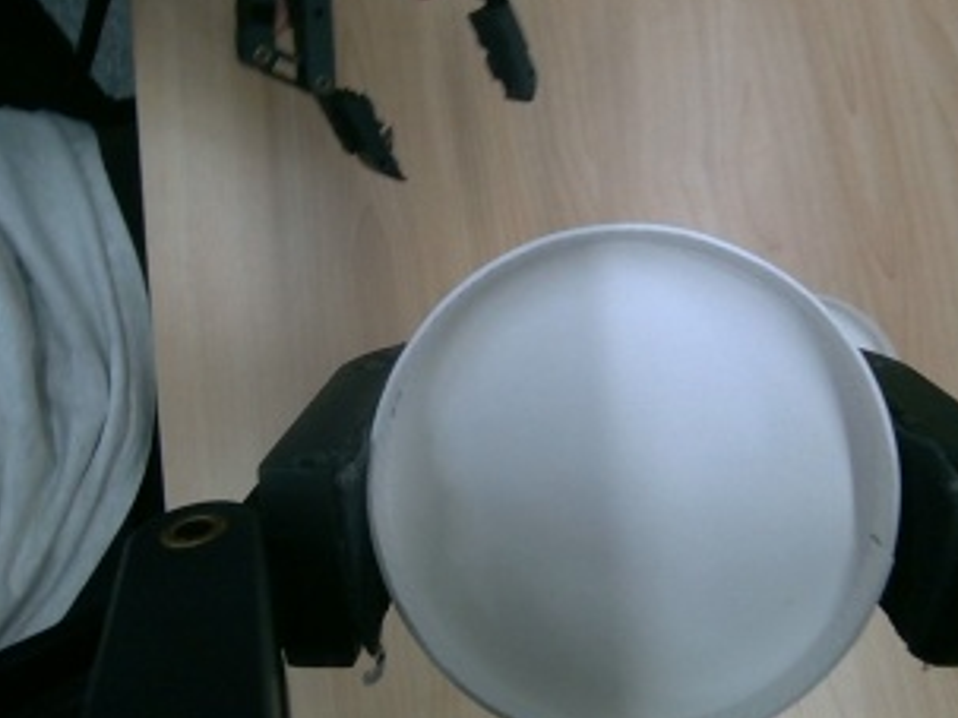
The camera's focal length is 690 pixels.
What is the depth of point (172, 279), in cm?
38.5
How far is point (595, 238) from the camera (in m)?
0.079
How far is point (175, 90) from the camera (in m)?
0.397
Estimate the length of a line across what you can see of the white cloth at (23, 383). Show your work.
Real span ≈ 30.8 cm
Opposite edges: (23, 115), (23, 637)
Span in pixels = 637 - 115 = 522 px
